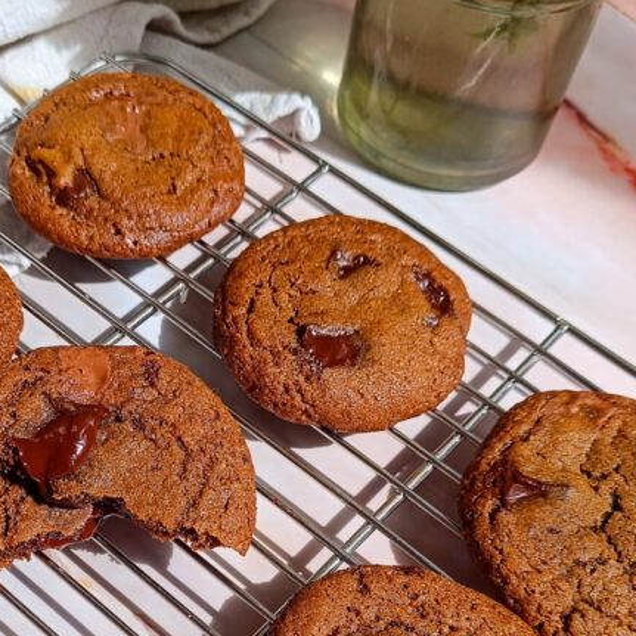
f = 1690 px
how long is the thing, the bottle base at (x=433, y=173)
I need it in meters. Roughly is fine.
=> 0.06 m.
